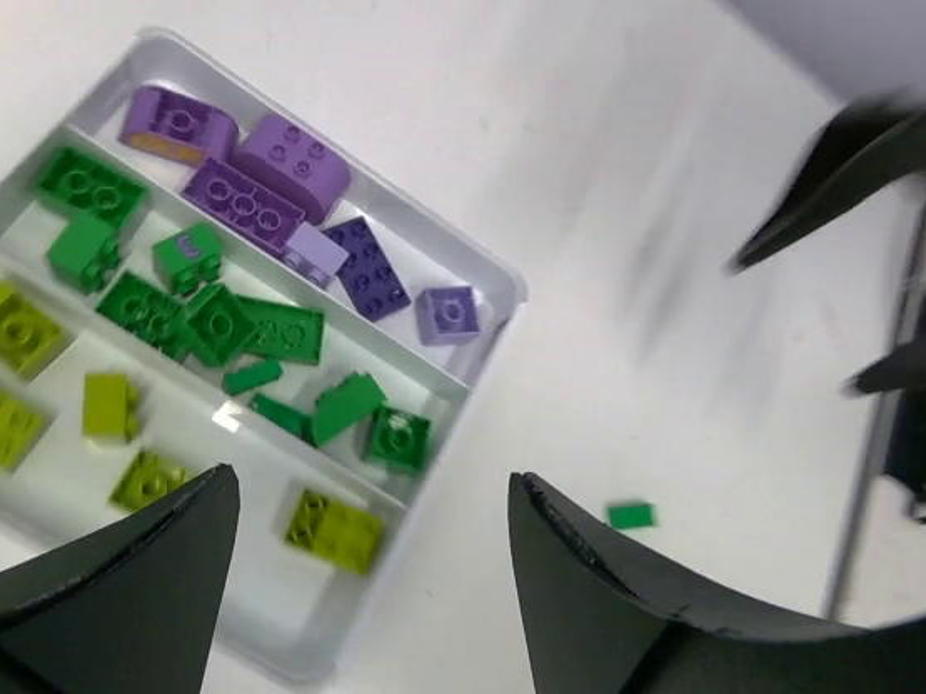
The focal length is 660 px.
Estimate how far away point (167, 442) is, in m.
0.349
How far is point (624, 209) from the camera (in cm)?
49.9
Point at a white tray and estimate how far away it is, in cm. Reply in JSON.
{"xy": [289, 609], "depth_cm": 35.0}
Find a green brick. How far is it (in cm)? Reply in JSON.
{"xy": [19, 334], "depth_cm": 32.3}
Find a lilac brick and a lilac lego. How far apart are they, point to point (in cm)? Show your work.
Lilac brick: pixel (282, 157), depth ≈ 36.5 cm
Lilac lego: pixel (371, 282), depth ≈ 39.5 cm
Difference in the image plane ≈ 8.1 cm
Depth difference = 39.5 − 36.5 = 3.0 cm
Distance = √(difference in the image plane² + depth difference²) = √(8.1² + 3.0²) = 8.6 cm
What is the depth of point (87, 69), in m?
0.387
